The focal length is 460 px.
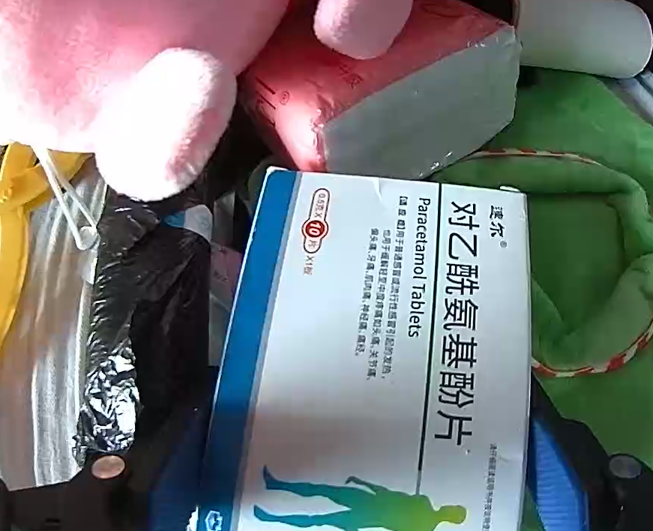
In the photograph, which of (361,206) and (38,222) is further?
(38,222)

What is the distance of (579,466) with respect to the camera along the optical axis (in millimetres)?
70

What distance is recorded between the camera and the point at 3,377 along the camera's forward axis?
14.8 centimetres

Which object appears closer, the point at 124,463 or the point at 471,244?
the point at 124,463

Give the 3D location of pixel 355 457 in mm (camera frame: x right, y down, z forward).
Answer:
(5, 38, 86)

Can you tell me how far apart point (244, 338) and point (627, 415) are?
0.128 metres

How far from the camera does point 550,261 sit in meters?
0.155

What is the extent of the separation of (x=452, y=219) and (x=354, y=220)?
0.024m

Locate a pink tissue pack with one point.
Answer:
(402, 100)

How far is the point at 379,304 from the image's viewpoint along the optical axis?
0.332ft

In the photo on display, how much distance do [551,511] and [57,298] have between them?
18.0 cm

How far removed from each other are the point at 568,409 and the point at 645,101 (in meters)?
0.180

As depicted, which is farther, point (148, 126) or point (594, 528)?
point (148, 126)

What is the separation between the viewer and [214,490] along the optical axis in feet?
0.279

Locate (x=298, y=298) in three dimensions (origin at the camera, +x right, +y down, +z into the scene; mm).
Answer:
(-6, 7, 103)

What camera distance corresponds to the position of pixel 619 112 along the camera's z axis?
19.2 cm

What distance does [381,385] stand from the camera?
9.2 centimetres

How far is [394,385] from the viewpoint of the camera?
9.2 centimetres
